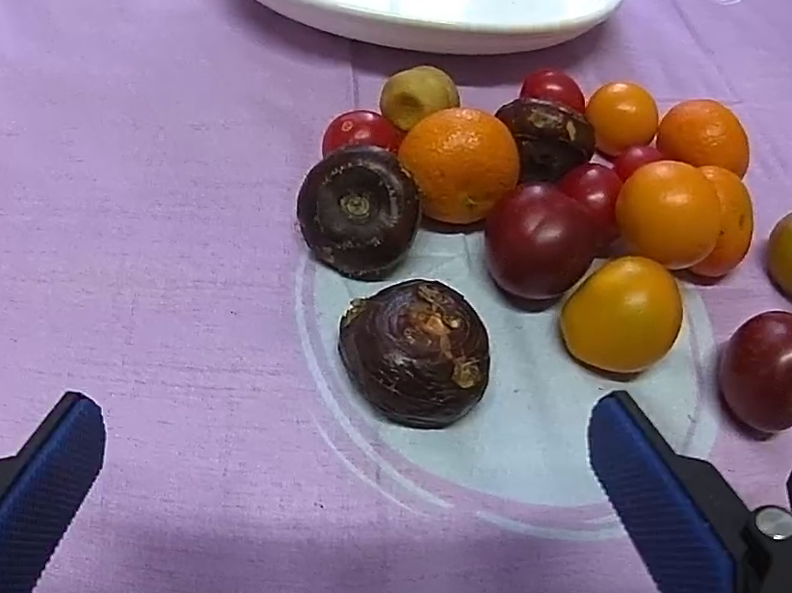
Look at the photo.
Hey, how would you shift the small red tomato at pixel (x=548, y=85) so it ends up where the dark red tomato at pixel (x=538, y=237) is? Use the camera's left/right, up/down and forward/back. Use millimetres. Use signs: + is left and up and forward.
[30, -68, -66]

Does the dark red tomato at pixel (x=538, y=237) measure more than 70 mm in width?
no

